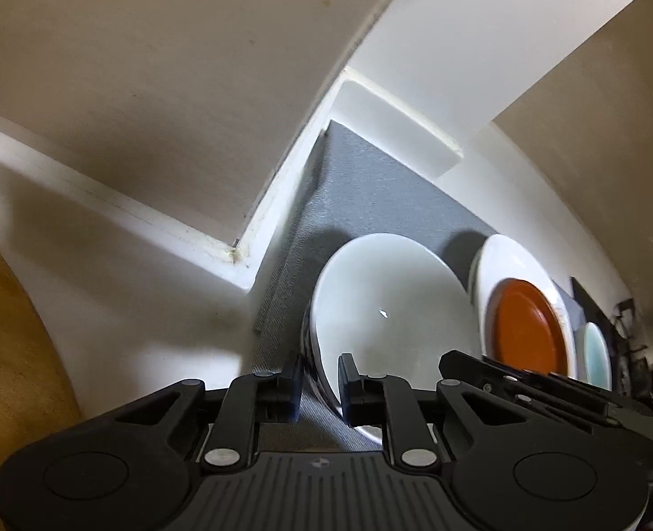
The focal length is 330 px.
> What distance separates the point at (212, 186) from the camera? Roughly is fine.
12 cm
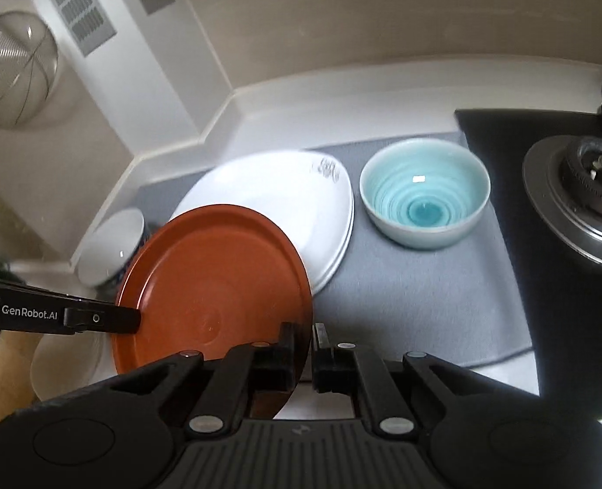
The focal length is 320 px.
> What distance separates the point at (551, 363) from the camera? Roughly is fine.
19 cm
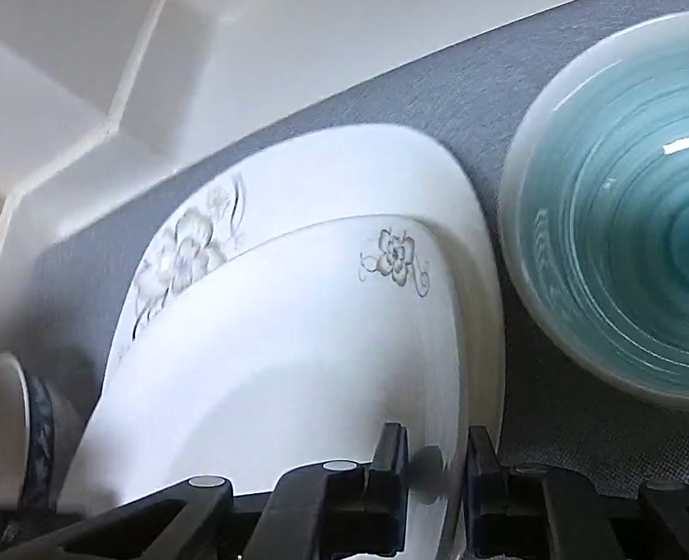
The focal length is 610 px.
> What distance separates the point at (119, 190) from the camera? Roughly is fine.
39 cm
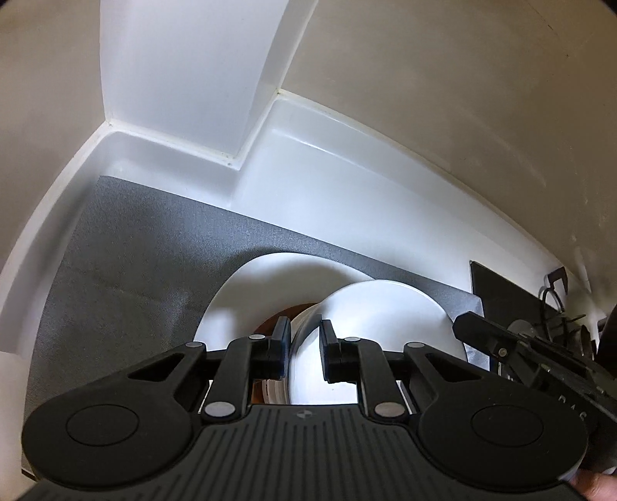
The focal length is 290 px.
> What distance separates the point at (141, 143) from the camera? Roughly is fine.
23 cm
